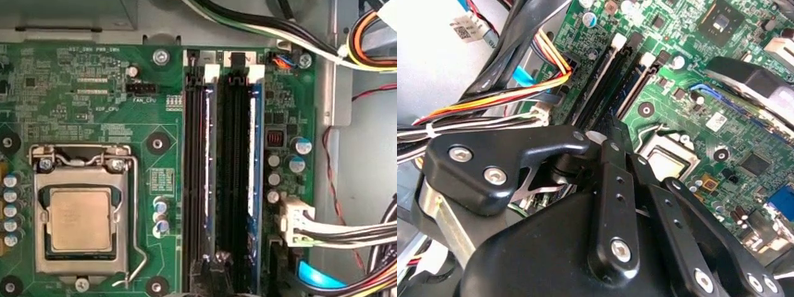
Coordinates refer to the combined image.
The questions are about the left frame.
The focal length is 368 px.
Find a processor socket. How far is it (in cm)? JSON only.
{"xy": [81, 219], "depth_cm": 18.2}
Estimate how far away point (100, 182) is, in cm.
18.2
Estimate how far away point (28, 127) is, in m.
0.184
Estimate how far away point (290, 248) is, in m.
0.180
